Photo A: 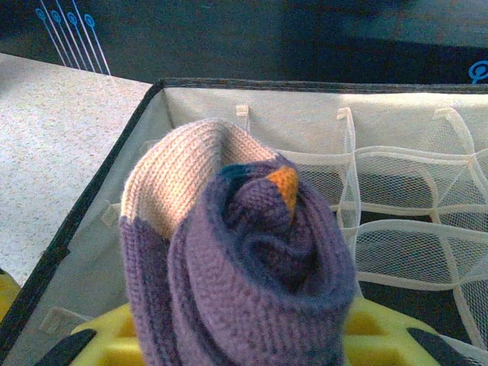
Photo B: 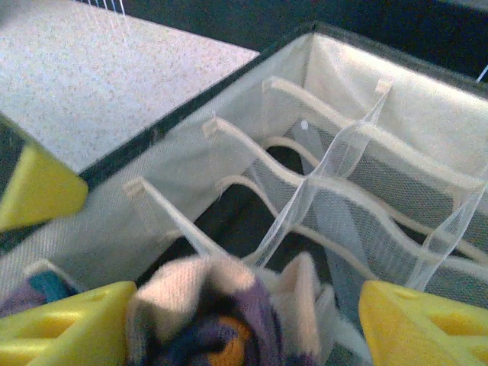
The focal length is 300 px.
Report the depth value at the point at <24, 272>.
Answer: 5.1 inches.
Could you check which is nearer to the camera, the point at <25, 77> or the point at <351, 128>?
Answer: The point at <351, 128>.
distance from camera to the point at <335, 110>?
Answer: 9.9 inches.
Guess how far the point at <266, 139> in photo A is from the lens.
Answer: 9.8 inches.
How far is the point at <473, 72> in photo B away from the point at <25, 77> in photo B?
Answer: 20.2 inches.
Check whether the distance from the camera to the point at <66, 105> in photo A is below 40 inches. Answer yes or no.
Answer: Yes.
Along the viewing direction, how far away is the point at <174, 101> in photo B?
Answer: 13.5 inches.
